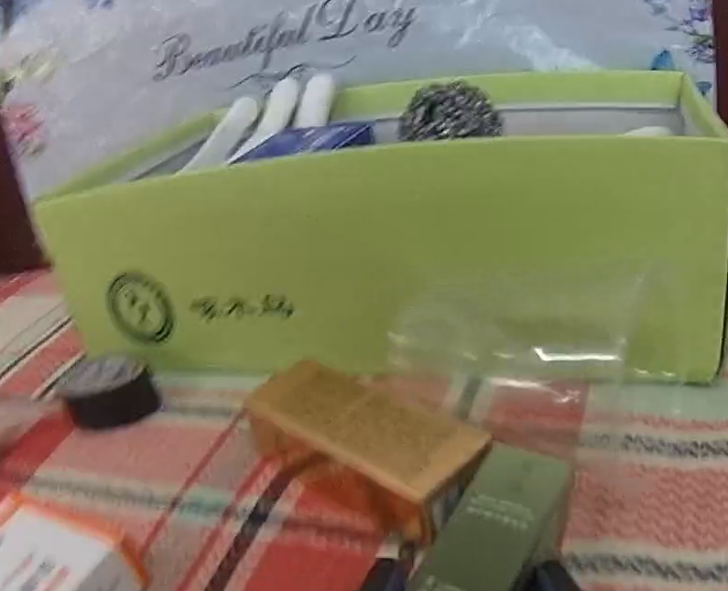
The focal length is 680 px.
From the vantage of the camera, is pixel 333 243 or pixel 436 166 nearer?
pixel 436 166

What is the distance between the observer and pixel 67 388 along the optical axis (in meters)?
0.267

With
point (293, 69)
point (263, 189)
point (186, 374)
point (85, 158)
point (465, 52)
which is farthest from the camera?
point (85, 158)

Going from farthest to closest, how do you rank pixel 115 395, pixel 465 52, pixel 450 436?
pixel 465 52, pixel 115 395, pixel 450 436

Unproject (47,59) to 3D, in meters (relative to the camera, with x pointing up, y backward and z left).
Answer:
(0.177, -0.437, 0.232)

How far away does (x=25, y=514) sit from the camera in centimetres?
19.5

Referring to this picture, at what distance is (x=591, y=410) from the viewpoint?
0.218 m

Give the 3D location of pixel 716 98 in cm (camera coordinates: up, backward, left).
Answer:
(11.1, -31.3, -17.8)

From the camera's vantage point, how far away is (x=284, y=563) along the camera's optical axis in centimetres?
18.2

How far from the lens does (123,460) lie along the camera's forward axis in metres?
0.244

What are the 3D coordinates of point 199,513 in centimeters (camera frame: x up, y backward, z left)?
(-6.8, -20.8, 5.5)

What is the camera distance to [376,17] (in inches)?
14.09

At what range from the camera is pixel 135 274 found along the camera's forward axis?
27.6 cm

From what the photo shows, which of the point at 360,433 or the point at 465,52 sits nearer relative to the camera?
the point at 360,433

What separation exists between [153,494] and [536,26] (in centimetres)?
28.6

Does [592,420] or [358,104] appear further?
[358,104]

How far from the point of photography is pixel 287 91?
37.7 centimetres

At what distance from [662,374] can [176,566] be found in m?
0.174

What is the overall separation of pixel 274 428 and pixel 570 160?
12.3cm

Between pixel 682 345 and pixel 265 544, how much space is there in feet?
0.495

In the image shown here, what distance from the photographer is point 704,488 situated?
0.177 metres

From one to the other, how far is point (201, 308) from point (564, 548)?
0.171 meters
